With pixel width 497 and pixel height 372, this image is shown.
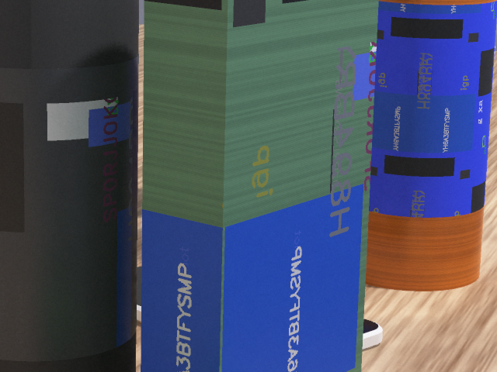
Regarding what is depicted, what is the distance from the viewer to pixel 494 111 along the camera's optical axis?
128.3 cm

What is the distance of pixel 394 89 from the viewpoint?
764 millimetres

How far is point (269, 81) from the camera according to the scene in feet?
1.74

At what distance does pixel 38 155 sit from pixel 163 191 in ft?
0.15

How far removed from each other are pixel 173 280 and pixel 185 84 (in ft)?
0.24

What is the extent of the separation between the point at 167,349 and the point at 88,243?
0.159ft

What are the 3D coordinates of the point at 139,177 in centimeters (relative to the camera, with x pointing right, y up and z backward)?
(-7.4, 0.6, -101.7)

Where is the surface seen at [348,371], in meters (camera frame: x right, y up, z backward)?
(0.040, -0.075, -0.607)

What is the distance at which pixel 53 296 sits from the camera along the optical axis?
55.4 cm

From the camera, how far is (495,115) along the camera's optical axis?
4.143 ft

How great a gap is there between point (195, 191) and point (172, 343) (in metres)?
0.06

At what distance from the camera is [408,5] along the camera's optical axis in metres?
0.75

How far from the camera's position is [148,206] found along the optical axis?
1.781 feet

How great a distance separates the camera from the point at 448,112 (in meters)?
0.77

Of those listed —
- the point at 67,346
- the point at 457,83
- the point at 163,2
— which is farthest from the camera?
the point at 457,83

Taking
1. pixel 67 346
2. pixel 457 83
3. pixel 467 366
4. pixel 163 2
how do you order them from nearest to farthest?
pixel 163 2, pixel 67 346, pixel 467 366, pixel 457 83

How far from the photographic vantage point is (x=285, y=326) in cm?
56.5

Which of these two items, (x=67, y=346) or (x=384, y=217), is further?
(x=384, y=217)

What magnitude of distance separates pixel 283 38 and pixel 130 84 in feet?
0.21

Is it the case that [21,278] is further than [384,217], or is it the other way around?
[384,217]

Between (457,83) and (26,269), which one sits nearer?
(26,269)

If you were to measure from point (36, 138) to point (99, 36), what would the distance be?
43 millimetres

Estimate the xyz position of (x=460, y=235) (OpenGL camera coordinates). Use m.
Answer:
(0.111, -0.026, -0.786)
